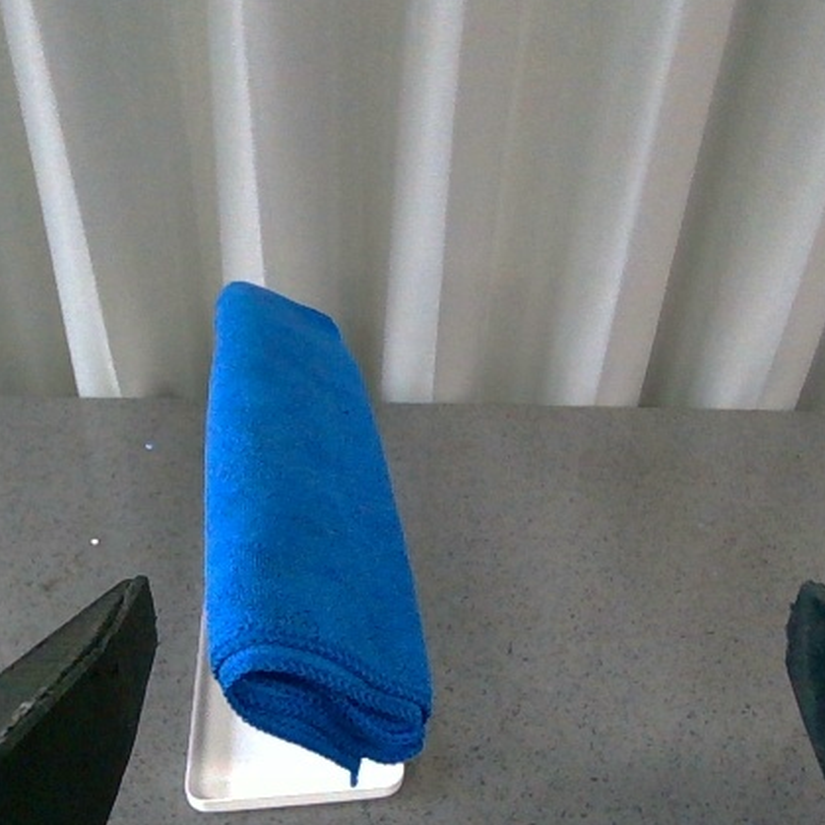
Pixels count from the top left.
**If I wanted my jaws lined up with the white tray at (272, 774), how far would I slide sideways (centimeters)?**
6.6 cm left

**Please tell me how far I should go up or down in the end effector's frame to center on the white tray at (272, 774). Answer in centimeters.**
26.2 cm down

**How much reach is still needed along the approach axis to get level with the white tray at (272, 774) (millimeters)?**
175 mm

